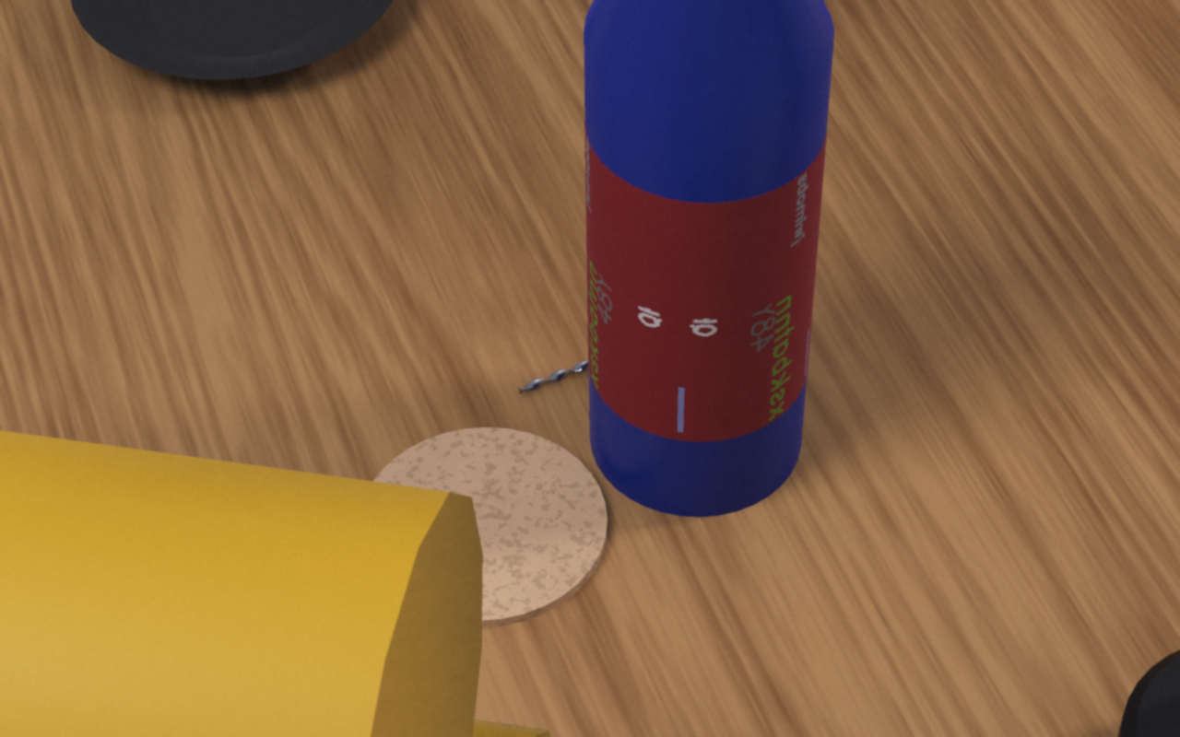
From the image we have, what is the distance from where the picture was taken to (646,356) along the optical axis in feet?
2.648

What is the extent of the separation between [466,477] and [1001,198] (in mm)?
251

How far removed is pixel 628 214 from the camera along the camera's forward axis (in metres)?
0.766

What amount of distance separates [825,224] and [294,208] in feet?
0.681

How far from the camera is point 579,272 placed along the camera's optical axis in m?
0.943

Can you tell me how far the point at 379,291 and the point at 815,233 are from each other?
0.209m

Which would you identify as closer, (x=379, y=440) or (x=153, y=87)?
(x=379, y=440)

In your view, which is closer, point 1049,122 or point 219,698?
point 219,698

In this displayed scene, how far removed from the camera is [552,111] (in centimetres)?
100.6

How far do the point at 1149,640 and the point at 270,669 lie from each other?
0.483m

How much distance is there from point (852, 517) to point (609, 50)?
0.694 feet

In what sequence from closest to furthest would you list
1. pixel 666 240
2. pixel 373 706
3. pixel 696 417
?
1. pixel 373 706
2. pixel 666 240
3. pixel 696 417

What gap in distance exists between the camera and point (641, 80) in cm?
72.7

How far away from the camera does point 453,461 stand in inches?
34.40

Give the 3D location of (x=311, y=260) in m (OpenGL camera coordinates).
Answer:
(-0.107, 0.042, -0.949)

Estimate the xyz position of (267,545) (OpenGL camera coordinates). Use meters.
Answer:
(-0.055, -0.030, -0.420)

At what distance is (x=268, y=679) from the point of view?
40.4 centimetres

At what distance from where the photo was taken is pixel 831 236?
3.134 feet

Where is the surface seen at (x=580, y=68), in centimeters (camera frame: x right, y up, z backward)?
(-0.4, 12.4, -102.4)

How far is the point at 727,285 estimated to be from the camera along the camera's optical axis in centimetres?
77.7

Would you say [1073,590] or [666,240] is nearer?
[666,240]

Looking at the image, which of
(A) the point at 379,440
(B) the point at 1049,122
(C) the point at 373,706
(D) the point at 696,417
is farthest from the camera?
(B) the point at 1049,122

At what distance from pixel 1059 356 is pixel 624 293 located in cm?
20.1
